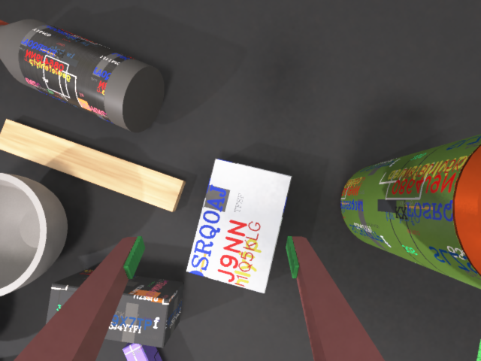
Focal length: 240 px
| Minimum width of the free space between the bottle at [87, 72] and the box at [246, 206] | 6.8 centimetres |
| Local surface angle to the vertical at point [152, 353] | 0° |
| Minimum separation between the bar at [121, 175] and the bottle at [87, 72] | 2.7 centimetres |
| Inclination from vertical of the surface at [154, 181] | 90° |
